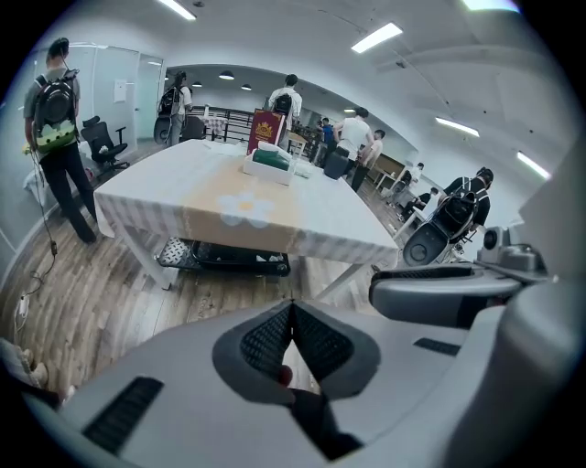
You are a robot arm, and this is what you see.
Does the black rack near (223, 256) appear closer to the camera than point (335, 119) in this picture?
yes
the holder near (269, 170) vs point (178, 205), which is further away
the holder near (269, 170)
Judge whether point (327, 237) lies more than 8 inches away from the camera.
yes
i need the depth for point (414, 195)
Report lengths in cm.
331 centimeters
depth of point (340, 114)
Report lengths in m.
3.65 meters
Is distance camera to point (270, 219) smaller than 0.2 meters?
no
